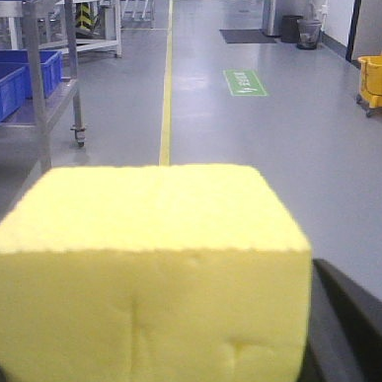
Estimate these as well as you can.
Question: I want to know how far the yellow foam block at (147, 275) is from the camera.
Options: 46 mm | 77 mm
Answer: 77 mm

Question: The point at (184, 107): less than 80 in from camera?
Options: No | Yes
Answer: No

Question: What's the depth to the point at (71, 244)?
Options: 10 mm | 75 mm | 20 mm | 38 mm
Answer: 75 mm

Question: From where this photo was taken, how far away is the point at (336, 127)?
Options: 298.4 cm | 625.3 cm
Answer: 298.4 cm

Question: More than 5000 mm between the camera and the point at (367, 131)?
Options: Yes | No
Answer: No

